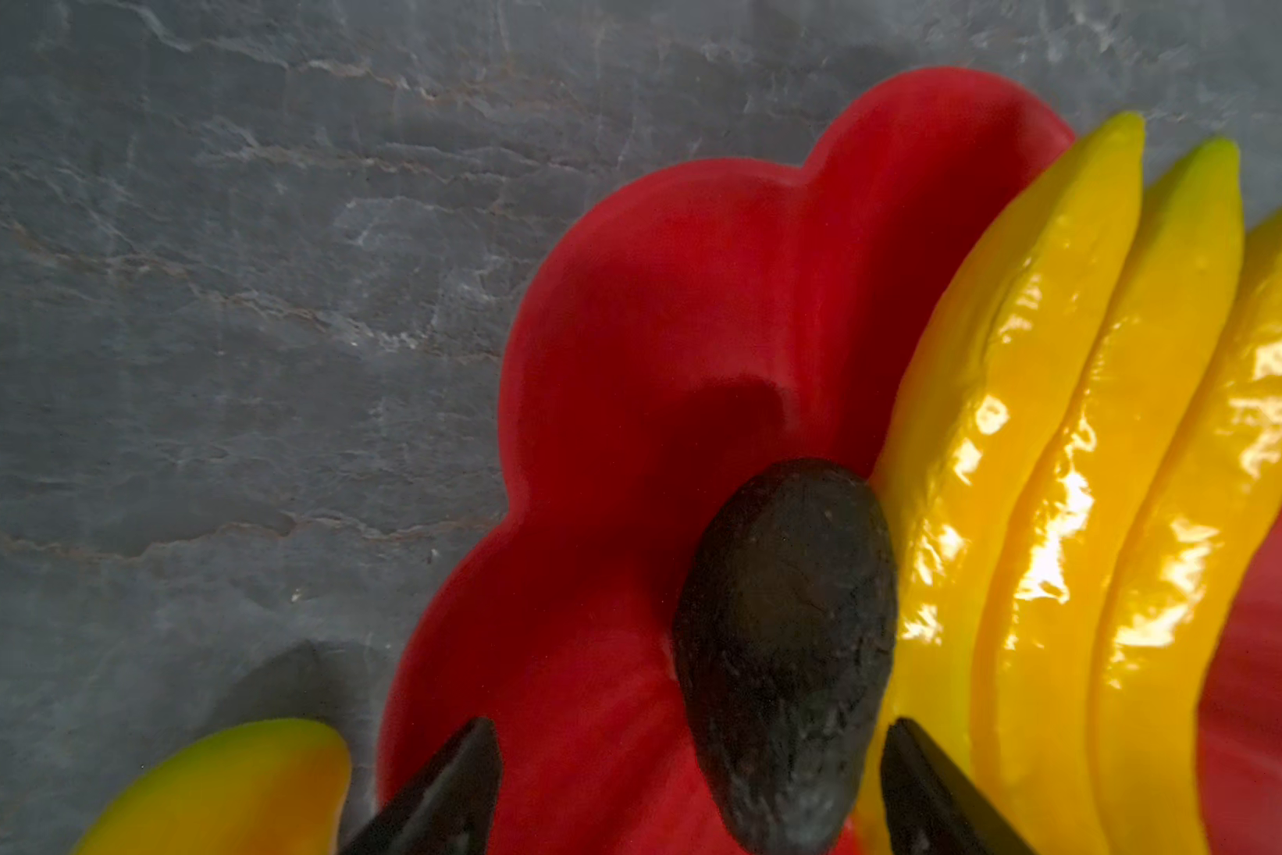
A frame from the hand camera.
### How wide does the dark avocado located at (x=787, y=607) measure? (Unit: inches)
About 1.9 inches.

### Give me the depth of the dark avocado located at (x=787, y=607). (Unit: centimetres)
About 11.1 centimetres.

